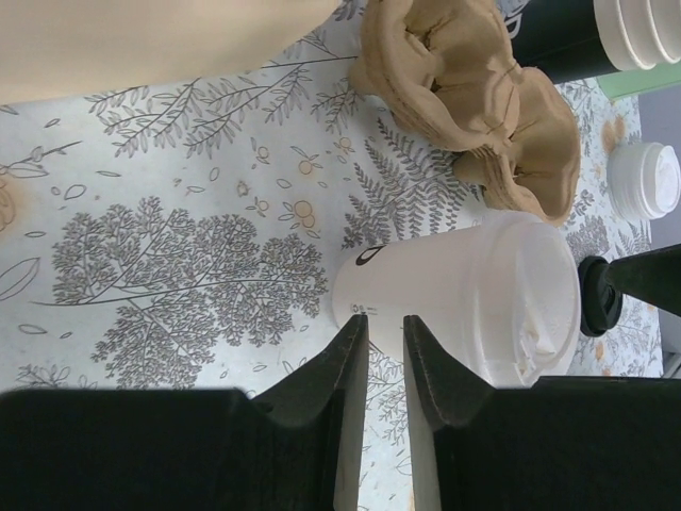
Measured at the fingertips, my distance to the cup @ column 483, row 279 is 5 centimetres.
